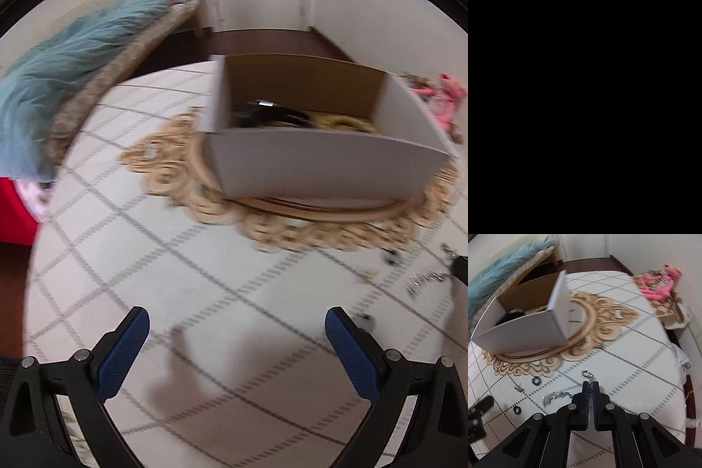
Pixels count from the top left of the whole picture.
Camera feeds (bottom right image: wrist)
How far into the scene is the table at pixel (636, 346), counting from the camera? 15.1 centimeters
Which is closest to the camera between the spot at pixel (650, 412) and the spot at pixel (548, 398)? the spot at pixel (650, 412)
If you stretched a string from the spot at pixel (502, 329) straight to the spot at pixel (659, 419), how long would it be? 23.5 centimeters
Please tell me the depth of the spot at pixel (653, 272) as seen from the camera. 55.2 centimeters
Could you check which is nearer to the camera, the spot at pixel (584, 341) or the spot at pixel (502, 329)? the spot at pixel (502, 329)
